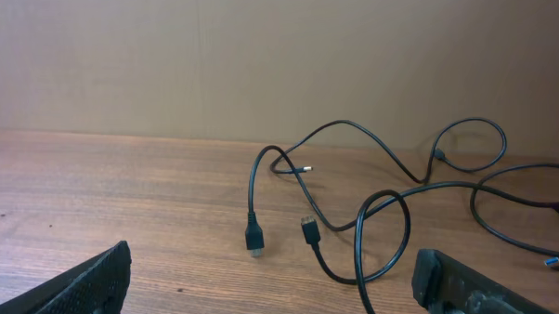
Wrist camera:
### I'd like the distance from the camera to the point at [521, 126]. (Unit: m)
0.571 m.

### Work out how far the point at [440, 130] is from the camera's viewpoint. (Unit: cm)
59.1 cm.

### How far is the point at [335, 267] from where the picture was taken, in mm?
338 mm.

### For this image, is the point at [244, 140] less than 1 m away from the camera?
Yes.

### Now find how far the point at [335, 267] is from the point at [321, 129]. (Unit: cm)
30.4 cm.

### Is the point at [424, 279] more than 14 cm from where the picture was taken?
No.

